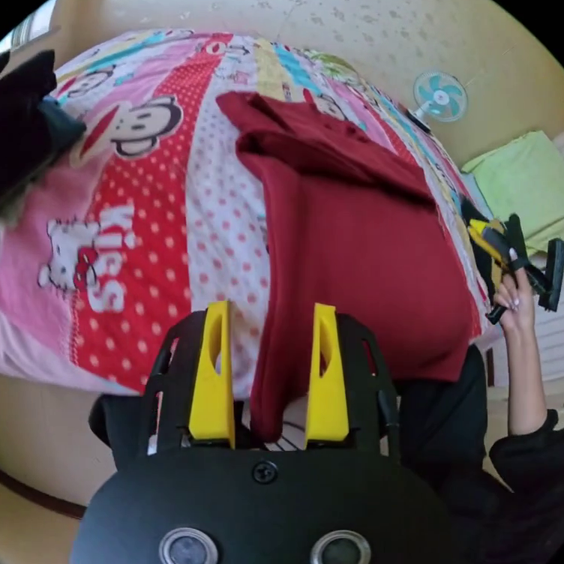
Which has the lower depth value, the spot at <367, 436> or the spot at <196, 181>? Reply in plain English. Going with the spot at <367, 436>.
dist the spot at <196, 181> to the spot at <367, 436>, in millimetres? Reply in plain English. approx 241 millimetres
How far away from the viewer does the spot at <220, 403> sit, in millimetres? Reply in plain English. Looks like 64 millimetres.
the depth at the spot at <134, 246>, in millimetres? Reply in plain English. I'd say 142 millimetres.
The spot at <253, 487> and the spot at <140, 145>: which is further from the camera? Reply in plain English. The spot at <140, 145> is the farther one.
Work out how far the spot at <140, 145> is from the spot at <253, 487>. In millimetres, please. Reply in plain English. 312 millimetres
